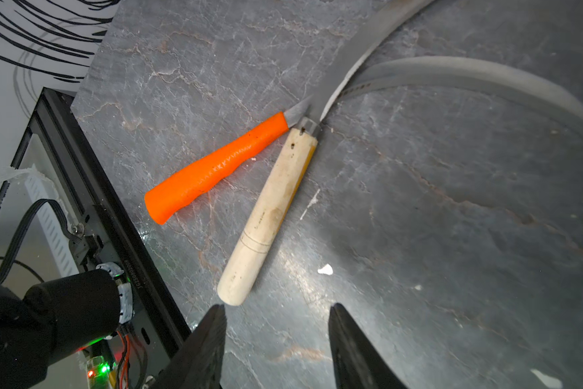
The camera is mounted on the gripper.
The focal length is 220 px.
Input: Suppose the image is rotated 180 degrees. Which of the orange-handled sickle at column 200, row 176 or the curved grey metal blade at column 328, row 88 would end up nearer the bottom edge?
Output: the curved grey metal blade
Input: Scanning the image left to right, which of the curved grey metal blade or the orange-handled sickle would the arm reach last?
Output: the curved grey metal blade
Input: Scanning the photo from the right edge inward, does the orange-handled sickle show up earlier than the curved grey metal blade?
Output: no
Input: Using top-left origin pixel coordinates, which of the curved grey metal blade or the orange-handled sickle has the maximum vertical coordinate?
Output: the orange-handled sickle
